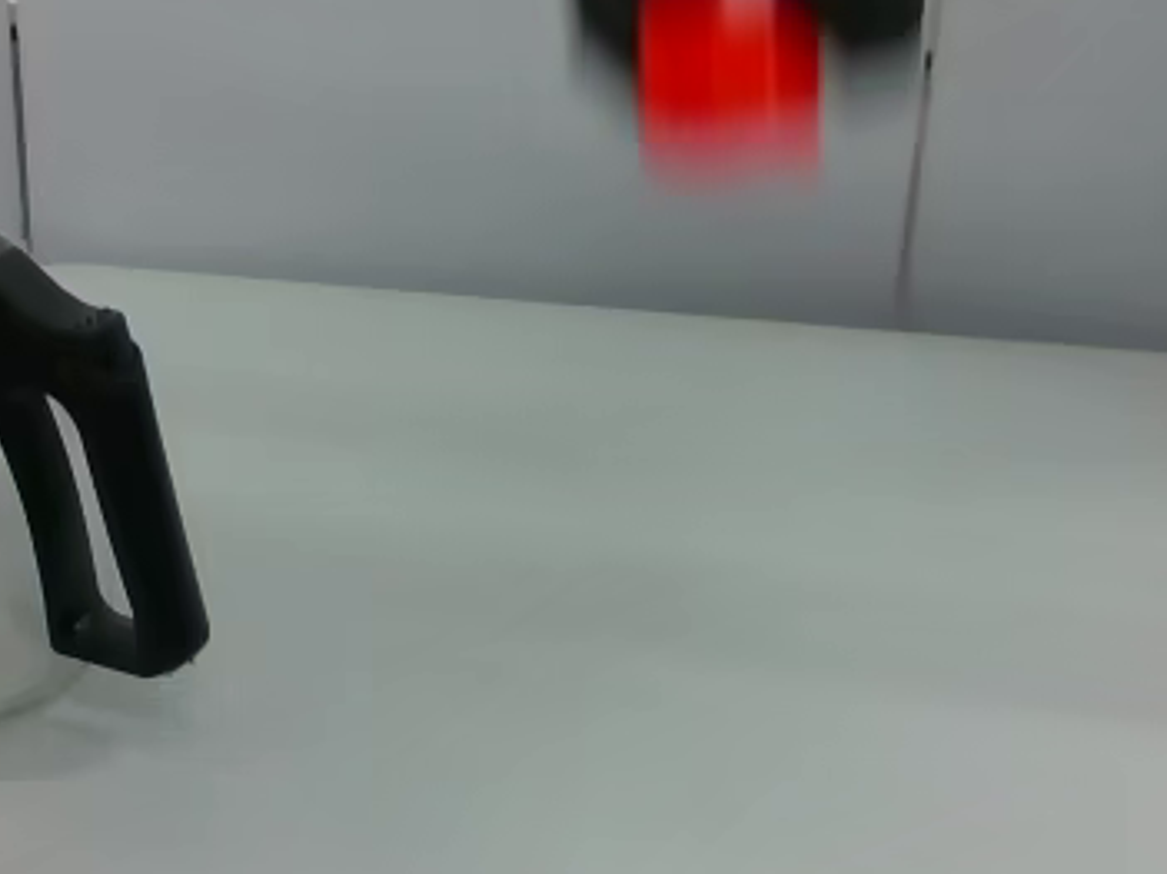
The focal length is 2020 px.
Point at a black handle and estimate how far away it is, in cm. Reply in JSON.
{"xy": [28, 340], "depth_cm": 47.0}
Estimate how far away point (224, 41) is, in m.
0.854
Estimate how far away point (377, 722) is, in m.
0.520
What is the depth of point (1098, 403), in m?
0.748
